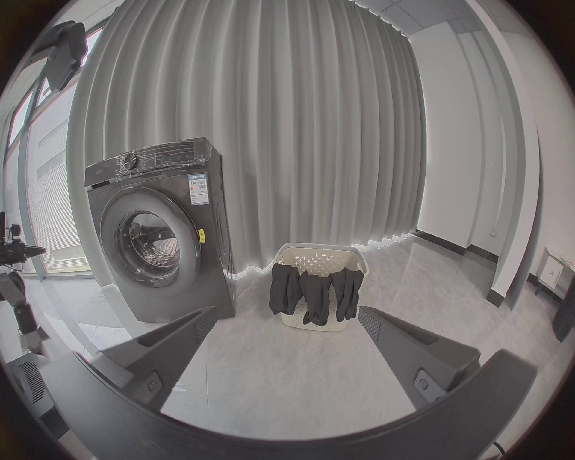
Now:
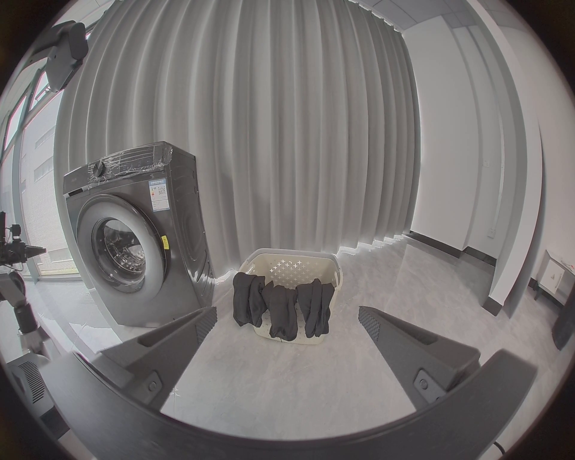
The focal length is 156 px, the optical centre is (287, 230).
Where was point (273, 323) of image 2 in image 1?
[310, 308]
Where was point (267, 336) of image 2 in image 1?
[296, 325]
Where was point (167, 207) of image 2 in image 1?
[206, 201]
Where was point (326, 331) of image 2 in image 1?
[355, 315]
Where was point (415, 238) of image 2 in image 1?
[421, 236]
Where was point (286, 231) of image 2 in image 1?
[303, 228]
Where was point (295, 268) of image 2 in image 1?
[319, 261]
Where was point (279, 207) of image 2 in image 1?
[298, 206]
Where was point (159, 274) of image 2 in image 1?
[193, 267]
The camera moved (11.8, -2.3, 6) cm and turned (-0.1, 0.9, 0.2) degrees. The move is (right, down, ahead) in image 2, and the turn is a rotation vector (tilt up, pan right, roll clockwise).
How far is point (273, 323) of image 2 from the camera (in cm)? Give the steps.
Same point in image 1: (310, 308)
Lens distortion: too large to triangulate
Depth ≈ 45.7 cm
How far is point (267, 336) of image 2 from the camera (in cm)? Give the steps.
Same point in image 1: (296, 325)
Lens distortion: too large to triangulate
Depth ≈ 61.6 cm
